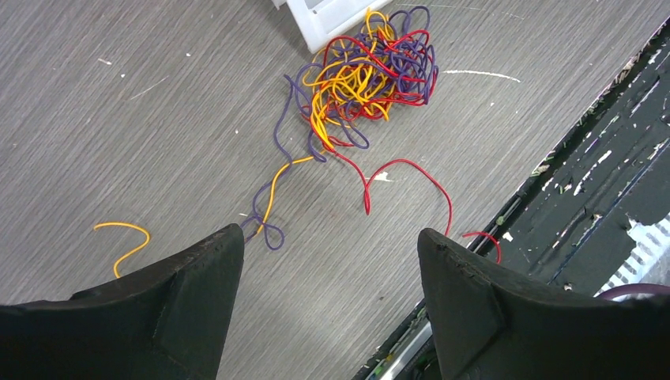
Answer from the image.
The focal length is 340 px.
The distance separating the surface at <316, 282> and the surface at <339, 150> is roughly 115 mm.
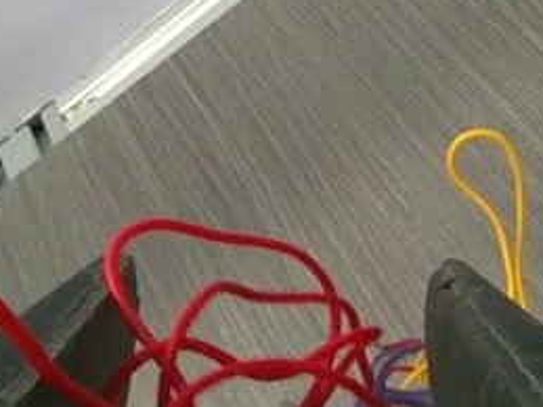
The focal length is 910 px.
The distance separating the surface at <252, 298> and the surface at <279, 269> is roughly 15 mm.
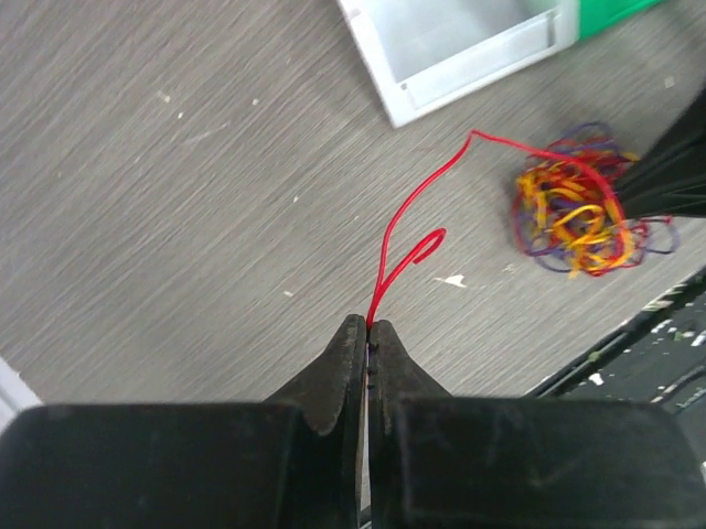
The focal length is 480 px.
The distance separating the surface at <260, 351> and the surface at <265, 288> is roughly 49 mm.
